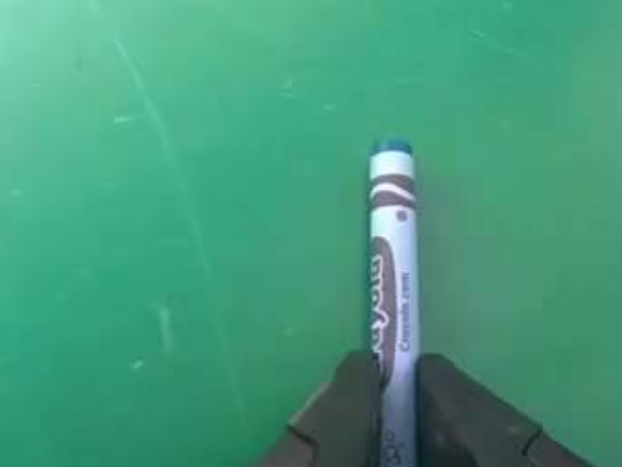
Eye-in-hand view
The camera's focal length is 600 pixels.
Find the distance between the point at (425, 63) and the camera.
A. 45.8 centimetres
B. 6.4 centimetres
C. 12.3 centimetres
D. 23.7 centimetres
C
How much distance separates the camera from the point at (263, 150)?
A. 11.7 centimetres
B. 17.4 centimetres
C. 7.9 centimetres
A
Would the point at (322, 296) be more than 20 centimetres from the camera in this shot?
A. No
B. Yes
A
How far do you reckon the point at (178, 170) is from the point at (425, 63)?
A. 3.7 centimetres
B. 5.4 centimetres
B
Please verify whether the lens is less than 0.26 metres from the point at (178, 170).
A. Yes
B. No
A
